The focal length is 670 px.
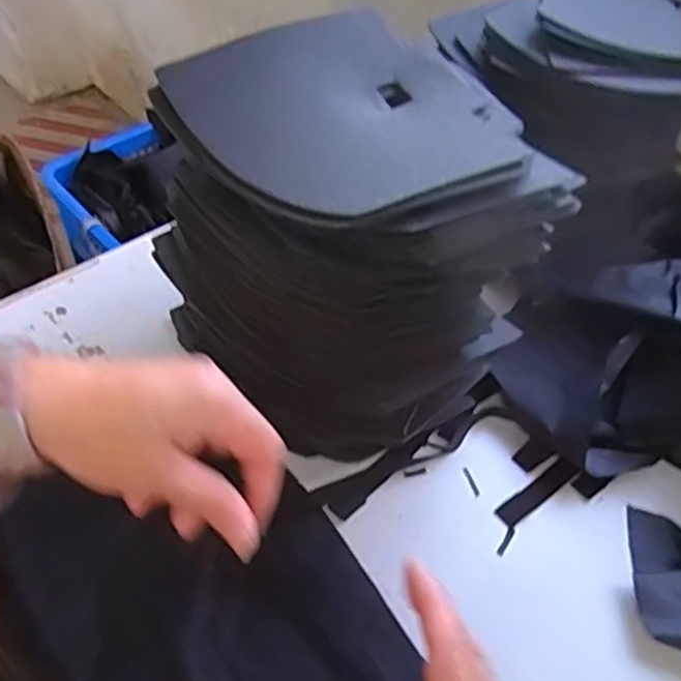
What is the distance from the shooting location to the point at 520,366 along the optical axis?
620 mm

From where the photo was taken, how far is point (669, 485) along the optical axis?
1.943 feet

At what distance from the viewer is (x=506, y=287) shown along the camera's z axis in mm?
697

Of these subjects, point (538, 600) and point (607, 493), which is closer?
point (538, 600)

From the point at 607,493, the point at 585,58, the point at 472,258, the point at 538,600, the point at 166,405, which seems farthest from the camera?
the point at 585,58

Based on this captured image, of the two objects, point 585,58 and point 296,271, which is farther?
point 585,58

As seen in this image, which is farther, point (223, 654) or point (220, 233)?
point (220, 233)

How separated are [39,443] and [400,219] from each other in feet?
0.731

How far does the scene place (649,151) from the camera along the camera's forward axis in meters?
0.697

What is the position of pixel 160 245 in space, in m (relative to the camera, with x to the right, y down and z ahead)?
(-0.157, -0.083, 0.587)

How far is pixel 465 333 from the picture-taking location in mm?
498

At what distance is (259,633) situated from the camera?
0.465 metres

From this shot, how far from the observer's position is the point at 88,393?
0.938 ft

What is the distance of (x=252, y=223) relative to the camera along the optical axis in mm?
481

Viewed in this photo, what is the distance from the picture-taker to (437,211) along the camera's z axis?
0.394 m

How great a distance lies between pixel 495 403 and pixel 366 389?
0.586 ft

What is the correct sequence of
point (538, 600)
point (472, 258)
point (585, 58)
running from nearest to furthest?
point (472, 258) → point (538, 600) → point (585, 58)

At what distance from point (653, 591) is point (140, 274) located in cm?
56.2

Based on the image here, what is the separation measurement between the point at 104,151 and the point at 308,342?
0.707 m

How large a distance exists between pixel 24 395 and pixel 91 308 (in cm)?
42.4

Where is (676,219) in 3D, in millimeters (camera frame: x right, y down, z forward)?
(402, -144, 799)

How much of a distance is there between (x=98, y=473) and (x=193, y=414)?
51 mm

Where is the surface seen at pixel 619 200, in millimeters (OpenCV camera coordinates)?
(338, -170, 809)
